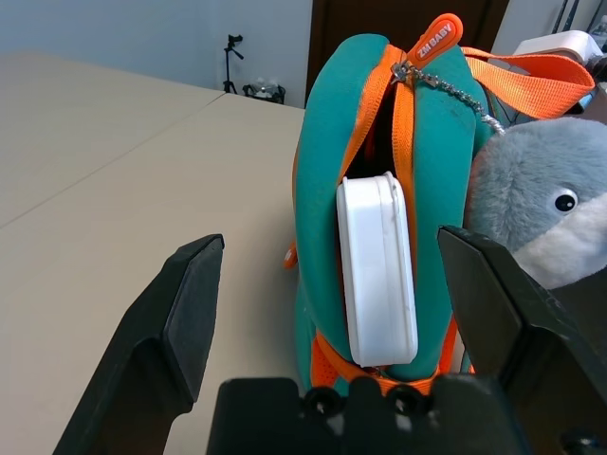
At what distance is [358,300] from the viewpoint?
15.9cm

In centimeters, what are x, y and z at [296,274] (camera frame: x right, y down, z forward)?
(-1.0, 4.7, 39.5)

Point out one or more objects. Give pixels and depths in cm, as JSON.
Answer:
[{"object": "white pencil case", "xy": [378, 266], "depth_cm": 15.7}]

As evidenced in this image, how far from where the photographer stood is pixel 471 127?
158mm

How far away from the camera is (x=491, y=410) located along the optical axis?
0.202 feet

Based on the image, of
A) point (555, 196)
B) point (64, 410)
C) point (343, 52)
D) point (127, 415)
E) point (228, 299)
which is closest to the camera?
point (127, 415)

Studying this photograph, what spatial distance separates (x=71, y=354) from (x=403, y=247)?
277 millimetres

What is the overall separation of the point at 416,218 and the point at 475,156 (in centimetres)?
3.7

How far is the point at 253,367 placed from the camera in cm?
30.4

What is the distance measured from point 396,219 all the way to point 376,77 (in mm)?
67

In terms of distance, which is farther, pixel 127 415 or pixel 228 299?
pixel 228 299

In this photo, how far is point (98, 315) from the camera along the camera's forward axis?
32.2 cm

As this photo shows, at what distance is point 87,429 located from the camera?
0.061 meters

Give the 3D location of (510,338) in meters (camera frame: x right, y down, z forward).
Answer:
(0.043, 0.023, 0.079)

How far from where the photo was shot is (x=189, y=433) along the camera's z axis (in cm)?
25.6

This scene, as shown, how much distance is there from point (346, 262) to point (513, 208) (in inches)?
2.64

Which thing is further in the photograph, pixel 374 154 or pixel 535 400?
pixel 374 154

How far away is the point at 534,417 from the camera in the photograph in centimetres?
7.7
